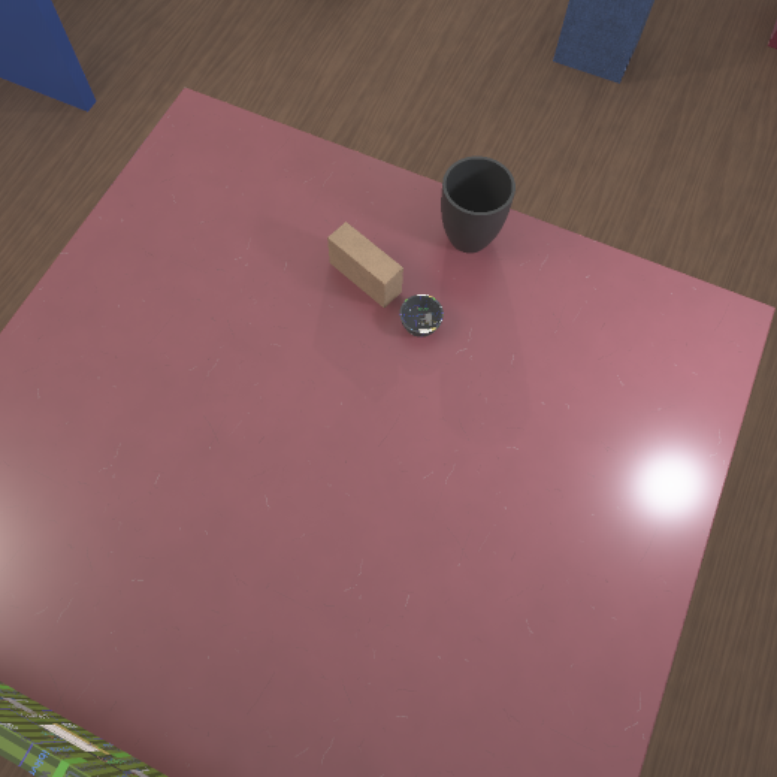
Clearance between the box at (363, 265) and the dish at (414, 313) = 2 centimetres
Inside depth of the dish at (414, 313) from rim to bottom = 2 centimetres
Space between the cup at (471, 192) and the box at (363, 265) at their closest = 9 centimetres
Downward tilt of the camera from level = 67°
